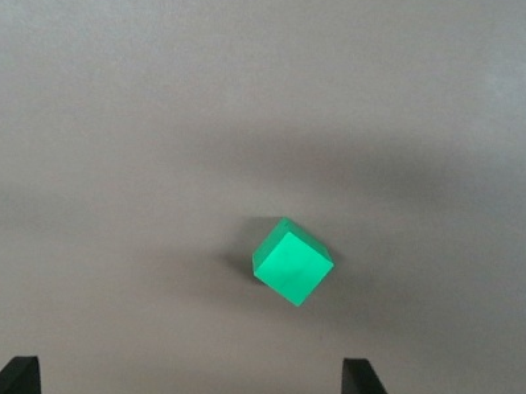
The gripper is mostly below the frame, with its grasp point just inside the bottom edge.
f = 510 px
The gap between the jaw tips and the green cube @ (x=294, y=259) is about 14.2 cm.
